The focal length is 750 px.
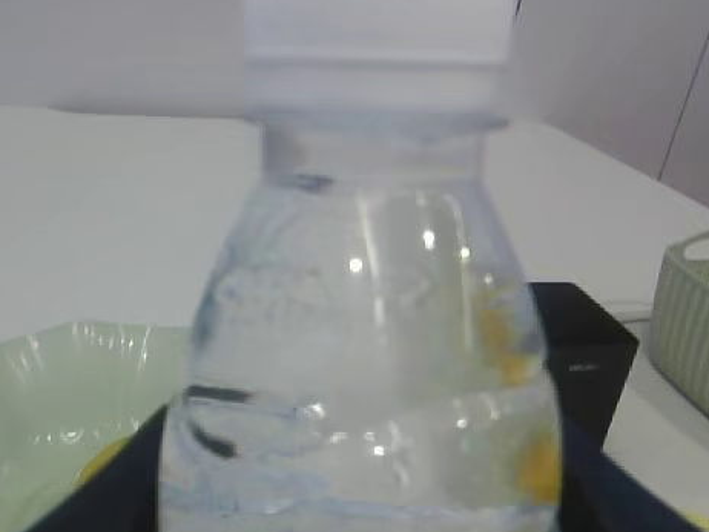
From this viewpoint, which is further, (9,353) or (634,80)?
(634,80)

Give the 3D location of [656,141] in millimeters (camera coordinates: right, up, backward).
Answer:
(503, 208, -1274)

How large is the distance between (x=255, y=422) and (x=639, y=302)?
673 mm

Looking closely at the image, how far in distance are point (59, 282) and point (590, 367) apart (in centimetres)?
39.8

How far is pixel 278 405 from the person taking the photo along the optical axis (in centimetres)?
8.5

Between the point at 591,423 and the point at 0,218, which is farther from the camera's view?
the point at 0,218

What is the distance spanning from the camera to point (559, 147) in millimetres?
1133

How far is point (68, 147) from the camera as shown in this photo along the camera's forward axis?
0.850 meters

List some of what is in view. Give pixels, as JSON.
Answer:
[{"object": "bottle", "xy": [373, 302]}]

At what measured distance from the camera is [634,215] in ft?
2.994

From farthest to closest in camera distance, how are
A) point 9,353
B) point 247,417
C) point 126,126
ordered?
1. point 126,126
2. point 9,353
3. point 247,417

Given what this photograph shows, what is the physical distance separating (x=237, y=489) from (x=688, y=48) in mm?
1285

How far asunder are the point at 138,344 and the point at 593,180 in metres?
0.741

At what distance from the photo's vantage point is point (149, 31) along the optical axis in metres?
0.940

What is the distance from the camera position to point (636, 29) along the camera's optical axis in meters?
1.159

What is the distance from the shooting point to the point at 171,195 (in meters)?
0.773

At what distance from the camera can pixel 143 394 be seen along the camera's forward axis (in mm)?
449

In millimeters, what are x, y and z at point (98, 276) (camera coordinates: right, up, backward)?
(-205, -9, -604)
